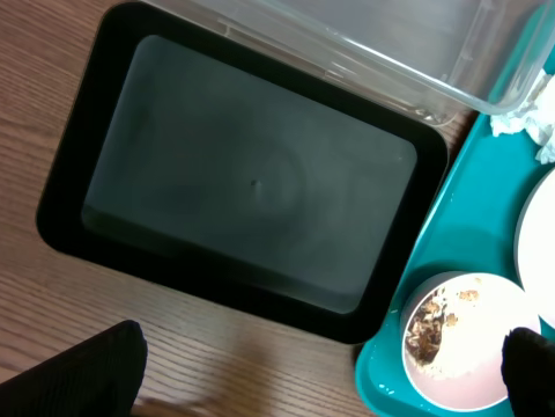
### how far forward must the claw go to be level with the tissue located at [549, 115]
Answer in cm. Use a full sentence.
Depth-wise, along the approach, the tissue located at [549, 115] lies in front of the fingers by 24.6 cm.

### How far is the tissue located at [549, 115] laterally from where the fingertips are in cm? Use a full sentence.
Taken left-right from the claw, the tissue located at [549, 115] is located 18.7 cm right.

### As viewed from the wrist camera, by how much is the tissue located at [549, 115] above or below the gripper's line in cm? Use a full sentence.
The vertical component of the tissue located at [549, 115]'s offset from the gripper axis, in the wrist image, is 0.6 cm up.

